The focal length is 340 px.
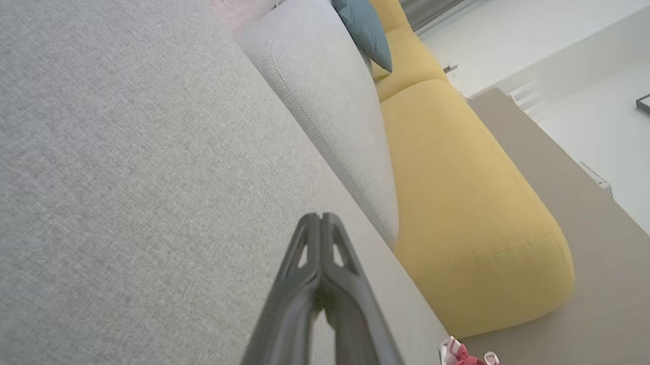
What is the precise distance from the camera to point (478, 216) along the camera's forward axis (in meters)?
0.819

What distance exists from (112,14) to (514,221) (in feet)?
2.670

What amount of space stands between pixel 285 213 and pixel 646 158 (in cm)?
171.4

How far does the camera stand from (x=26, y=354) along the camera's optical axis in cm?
11.4

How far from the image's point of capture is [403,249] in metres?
0.861

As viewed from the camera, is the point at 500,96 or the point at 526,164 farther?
the point at 500,96

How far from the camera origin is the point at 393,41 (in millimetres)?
2400

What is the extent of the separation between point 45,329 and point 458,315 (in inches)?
35.03

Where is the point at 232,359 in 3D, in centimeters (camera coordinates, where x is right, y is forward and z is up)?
(-5.3, 18.6, -10.1)

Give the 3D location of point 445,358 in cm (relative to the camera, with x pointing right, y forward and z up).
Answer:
(18.2, 49.7, -26.6)

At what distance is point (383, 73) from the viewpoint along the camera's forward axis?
6.371 feet

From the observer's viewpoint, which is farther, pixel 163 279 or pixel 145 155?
pixel 145 155

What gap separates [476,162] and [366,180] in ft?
1.400

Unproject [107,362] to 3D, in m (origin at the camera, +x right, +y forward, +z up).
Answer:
(-0.092, 0.135, -0.077)

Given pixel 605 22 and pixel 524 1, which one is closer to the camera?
pixel 605 22

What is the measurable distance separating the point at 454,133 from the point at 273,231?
1.026 meters

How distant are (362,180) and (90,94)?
590 millimetres

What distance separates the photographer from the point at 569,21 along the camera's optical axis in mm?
1950

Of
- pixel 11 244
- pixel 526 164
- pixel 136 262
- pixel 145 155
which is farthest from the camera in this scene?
pixel 526 164

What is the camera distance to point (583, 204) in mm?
1040

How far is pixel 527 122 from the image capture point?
4.890 feet

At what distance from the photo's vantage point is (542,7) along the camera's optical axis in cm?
226.9

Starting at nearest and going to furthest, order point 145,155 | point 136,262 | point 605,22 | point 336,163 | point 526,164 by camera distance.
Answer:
point 136,262 → point 145,155 → point 336,163 → point 526,164 → point 605,22
